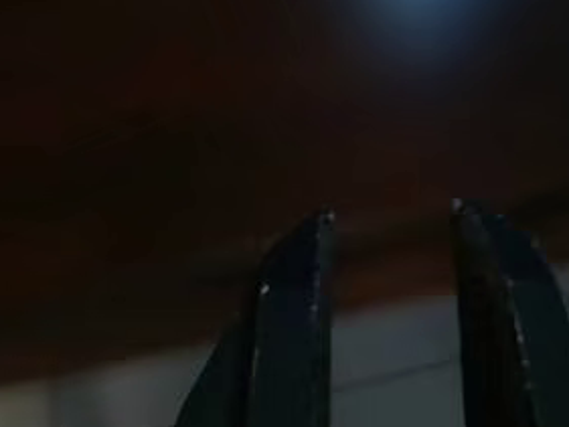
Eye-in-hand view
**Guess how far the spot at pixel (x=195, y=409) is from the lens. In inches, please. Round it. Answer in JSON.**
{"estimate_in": 3}

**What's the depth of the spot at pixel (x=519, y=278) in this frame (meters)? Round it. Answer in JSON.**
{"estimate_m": 0.08}

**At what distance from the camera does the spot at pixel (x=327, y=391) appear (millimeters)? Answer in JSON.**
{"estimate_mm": 78}

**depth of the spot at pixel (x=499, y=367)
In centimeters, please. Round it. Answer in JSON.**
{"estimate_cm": 8}

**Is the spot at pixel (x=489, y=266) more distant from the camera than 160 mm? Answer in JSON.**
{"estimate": false}

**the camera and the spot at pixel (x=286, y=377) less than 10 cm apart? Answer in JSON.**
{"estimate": true}

